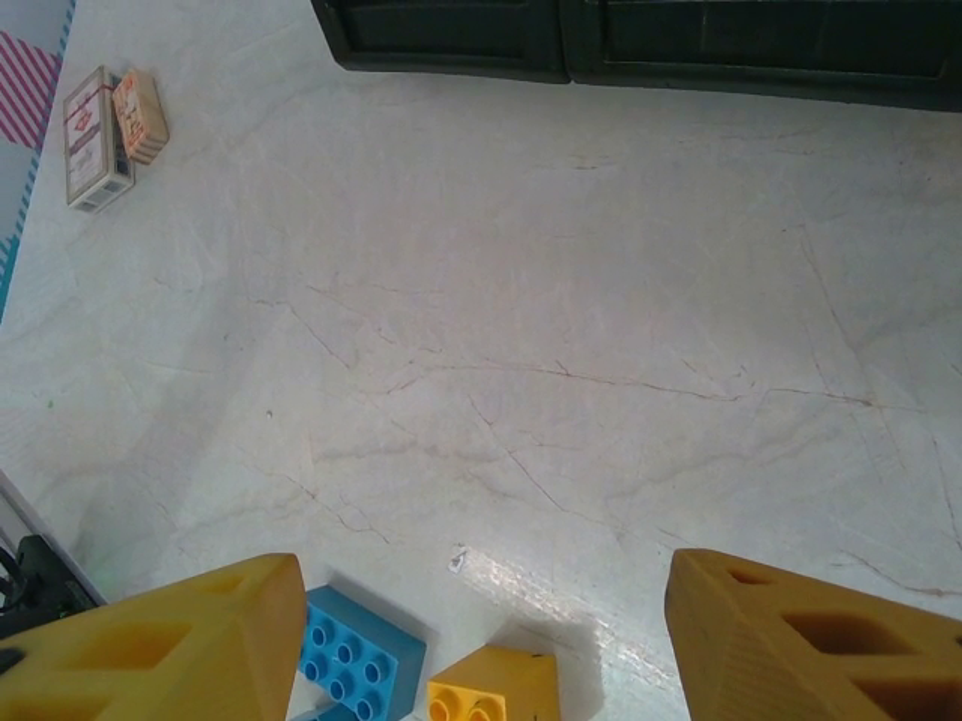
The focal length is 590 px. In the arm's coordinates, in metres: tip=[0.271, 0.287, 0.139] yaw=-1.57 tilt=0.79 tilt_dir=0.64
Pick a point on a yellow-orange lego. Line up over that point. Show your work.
Yellow-orange lego: at (499, 684)
Spot straight below the gripper: (676, 511)
Error right in the image ~ -0.055 m
Error up in the image ~ -0.056 m
Image right, in the arm's axes = (cos(yaw), sin(yaw)) = (cos(-1.57), sin(-1.57)) = (0.001, -1.000)
Image up, in the arm's axes = (-sin(yaw), cos(yaw)) = (1.000, 0.001)
Move = error right * image right + error up * image up = -0.055 * (0.001, -1.000) + (-0.056) * (1.000, 0.001) = (-0.056, 0.055) m
Target = tip + move = (0.271, 0.287) + (-0.056, 0.055) = (0.215, 0.342) m
Length of the move = sqrt((-0.056)**2 + 0.055**2) = 0.078 m
Already lined up (within 0.02 m)? 0.078 >= 0.02, so no
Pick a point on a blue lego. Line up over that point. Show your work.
Blue lego: at (358, 657)
Spot straight below the gripper: (676, 511)
Error right in the image ~ -0.129 m
Error up in the image ~ -0.063 m
Image right, in the arm's axes = (cos(yaw), sin(yaw)) = (cos(-1.57), sin(-1.57)) = (0.001, -1.000)
Image up, in the arm's axes = (-sin(yaw), cos(yaw)) = (1.000, 0.001)
Move = error right * image right + error up * image up = -0.129 * (0.001, -1.000) + (-0.063) * (1.000, 0.001) = (-0.063, 0.129) m
Target = tip + move = (0.271, 0.287) + (-0.063, 0.129) = (0.208, 0.416) m
Length of the move = sqrt((-0.063)**2 + 0.129**2) = 0.144 m
Already lined up (within 0.02 m)? 0.144 >= 0.02, so no
